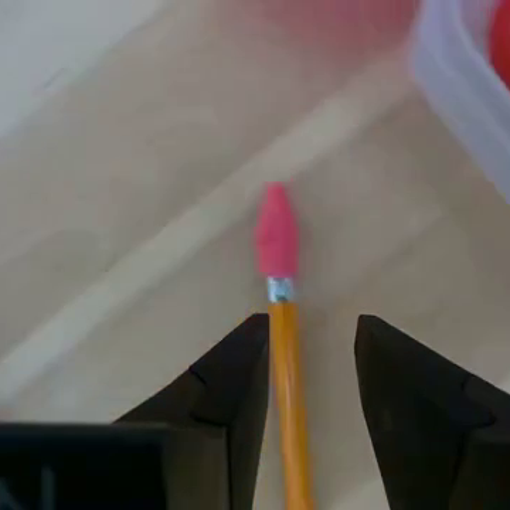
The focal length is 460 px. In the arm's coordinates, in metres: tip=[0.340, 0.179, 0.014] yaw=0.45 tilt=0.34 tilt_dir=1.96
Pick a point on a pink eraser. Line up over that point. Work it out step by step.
Pink eraser: pixel (278, 245)
Going straight down, the gripper lands at: (306, 325)
Gap right in the picture ≈ -0.008 m
Gap up in the picture ≈ 0.023 m
Picture right, in the arm's axes = (cos(yaw), sin(yaw)) = (cos(0.45), sin(0.45)) = (0.900, 0.435)
Picture up, in the arm's axes = (-sin(yaw), cos(yaw)) = (-0.435, 0.900)
Move = gap right × picture right + gap up × picture up = -0.008 × (0.900, 0.435) + 0.023 × (-0.435, 0.900) = (-0.017, 0.017) m
Goal = tip + move = (0.340, 0.179) + (-0.017, 0.017) = (0.323, 0.196) m
Distance to move = √((-0.017)² + 0.017²) = 0.024 m
Lined up before the move (within 0.02 m)? 0.024 ≥ 0.02, so no
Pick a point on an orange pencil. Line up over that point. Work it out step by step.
Orange pencil: pixel (285, 383)
Going straight down, the gripper lands at: (306, 325)
Gap right in the picture ≈ -0.006 m
Gap up in the picture ≈ -0.015 m
Picture right, in the arm's axes = (cos(yaw), sin(yaw)) = (cos(0.45), sin(0.45)) = (0.900, 0.435)
Picture up, in the arm's axes = (-sin(yaw), cos(yaw)) = (-0.435, 0.900)
Move = gap right × picture right + gap up × picture up = -0.006 × (0.900, 0.435) + (-0.015) × (-0.435, 0.900) = (0.001, -0.016) m
Goal = tip + move = (0.340, 0.179) + (0.001, -0.016) = (0.341, 0.163) m
Distance to move = √(0.001² + (-0.016)²) = 0.016 m
Lined up before the move (within 0.02 m)? 0.016 < 0.02, so yes
